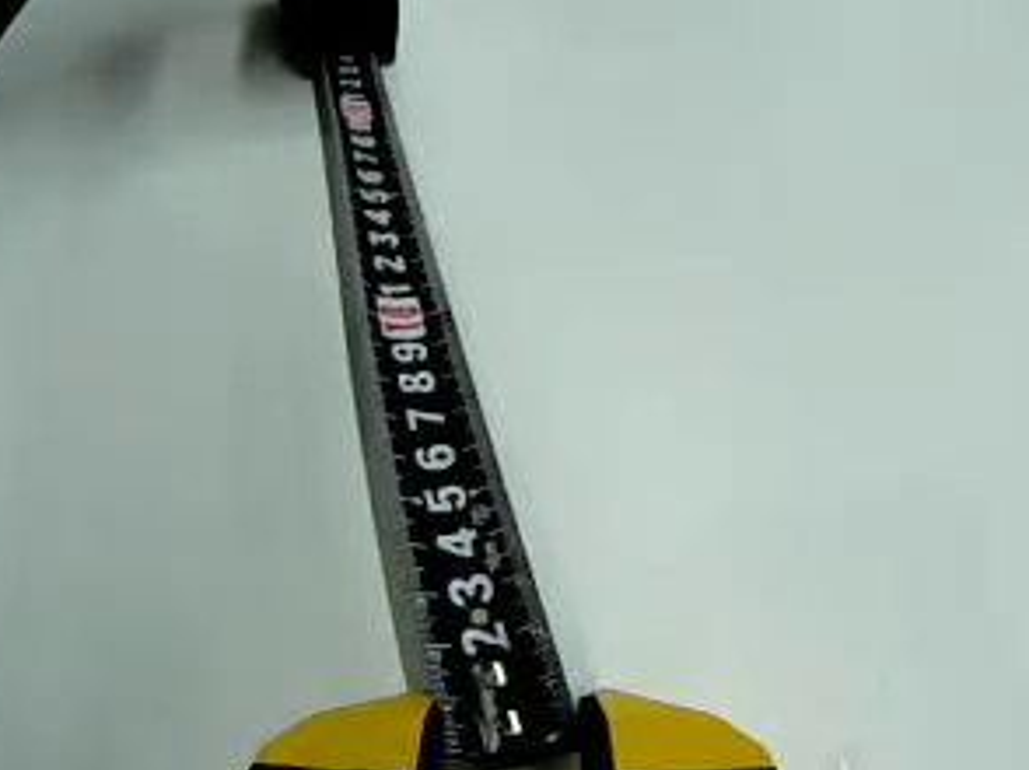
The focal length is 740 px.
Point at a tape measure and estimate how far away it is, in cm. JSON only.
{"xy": [463, 593], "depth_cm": 13.1}
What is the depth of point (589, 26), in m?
0.30
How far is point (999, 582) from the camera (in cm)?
13.4
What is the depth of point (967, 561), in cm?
13.9
